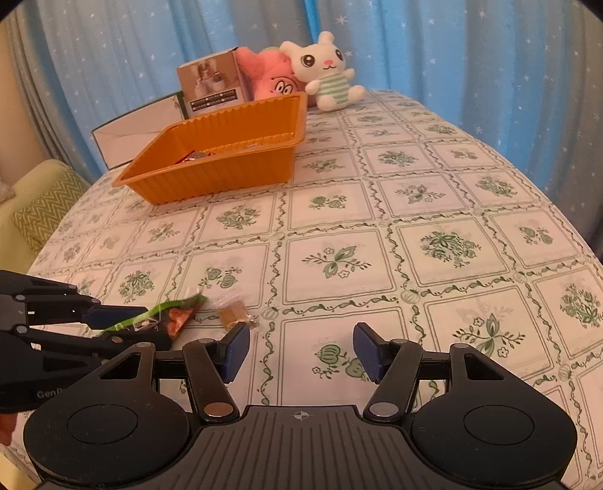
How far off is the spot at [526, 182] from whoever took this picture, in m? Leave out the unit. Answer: 0.26
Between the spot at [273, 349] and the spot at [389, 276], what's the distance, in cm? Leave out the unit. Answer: 10
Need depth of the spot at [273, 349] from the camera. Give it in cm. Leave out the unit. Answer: 19
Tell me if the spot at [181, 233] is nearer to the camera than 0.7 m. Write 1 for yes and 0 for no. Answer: 1
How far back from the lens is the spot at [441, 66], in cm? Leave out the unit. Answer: 60
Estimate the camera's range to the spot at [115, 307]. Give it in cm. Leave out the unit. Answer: 18
